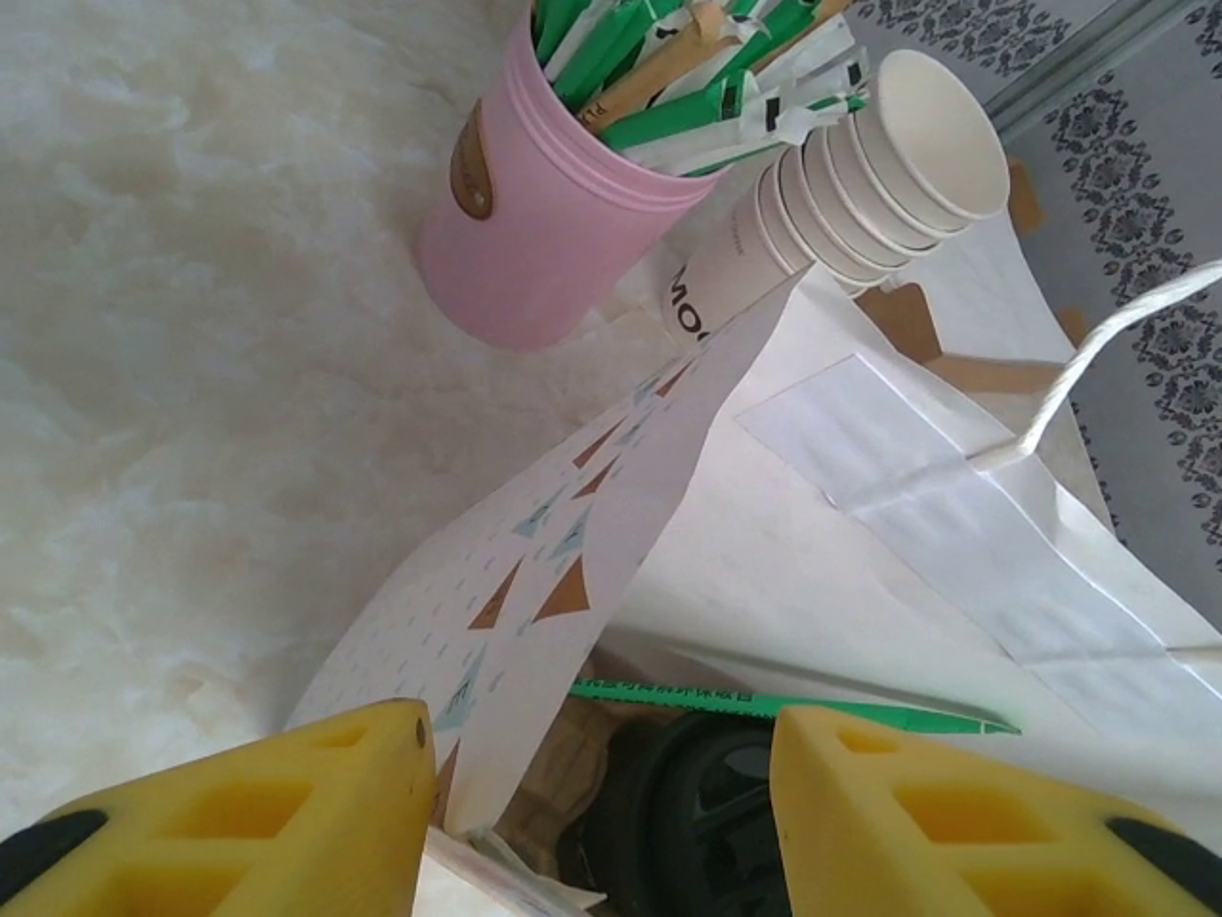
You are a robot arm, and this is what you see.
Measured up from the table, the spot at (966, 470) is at 10.0 inches.
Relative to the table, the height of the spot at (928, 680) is 7.2 inches.
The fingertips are 10.4 inches off the table.
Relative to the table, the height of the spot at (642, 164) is 6.1 inches.
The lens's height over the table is 13.9 inches.
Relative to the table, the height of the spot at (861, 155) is 6.9 inches.
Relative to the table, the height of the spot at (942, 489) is 9.6 inches.
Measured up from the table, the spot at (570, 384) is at 0.0 inches.
